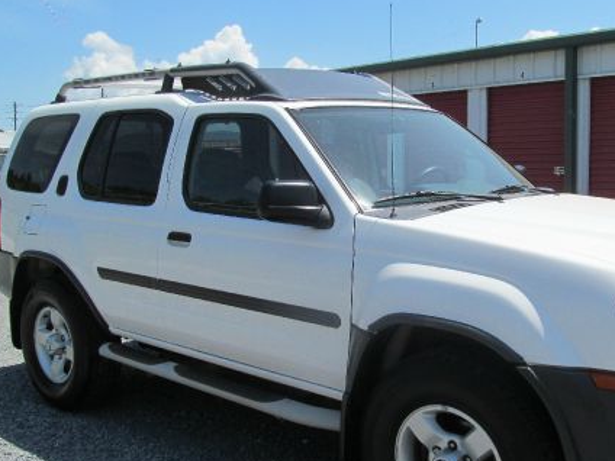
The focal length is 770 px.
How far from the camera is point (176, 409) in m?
5.18

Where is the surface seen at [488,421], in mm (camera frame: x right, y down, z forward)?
(669, 706, 2818)

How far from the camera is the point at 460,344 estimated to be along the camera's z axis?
306cm

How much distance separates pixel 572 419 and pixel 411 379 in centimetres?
66

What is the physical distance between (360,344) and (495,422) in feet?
2.24

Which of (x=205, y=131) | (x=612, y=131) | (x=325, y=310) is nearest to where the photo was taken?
(x=325, y=310)

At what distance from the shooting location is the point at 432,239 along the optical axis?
10.2 ft

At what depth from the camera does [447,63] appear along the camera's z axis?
44.4 ft

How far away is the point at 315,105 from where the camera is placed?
4006mm

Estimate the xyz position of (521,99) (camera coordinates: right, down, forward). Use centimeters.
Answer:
(353, -216, 1263)

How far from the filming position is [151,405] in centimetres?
529

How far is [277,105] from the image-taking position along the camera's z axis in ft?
12.8

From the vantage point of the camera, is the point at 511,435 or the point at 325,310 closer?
the point at 511,435

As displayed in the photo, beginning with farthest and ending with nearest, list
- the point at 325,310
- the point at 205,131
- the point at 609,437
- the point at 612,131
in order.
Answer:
the point at 612,131 > the point at 205,131 > the point at 325,310 > the point at 609,437

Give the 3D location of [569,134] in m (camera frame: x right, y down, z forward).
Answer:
(4.06, -1.50, 11.86)

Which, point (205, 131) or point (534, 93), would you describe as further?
point (534, 93)

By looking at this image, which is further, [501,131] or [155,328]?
[501,131]

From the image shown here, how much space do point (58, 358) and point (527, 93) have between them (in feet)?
31.3

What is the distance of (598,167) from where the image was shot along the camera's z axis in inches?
465

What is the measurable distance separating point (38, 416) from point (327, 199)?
2.79 meters

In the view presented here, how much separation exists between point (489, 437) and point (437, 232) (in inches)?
32.5

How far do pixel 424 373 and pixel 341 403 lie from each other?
1.98ft

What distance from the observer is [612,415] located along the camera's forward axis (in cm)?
257
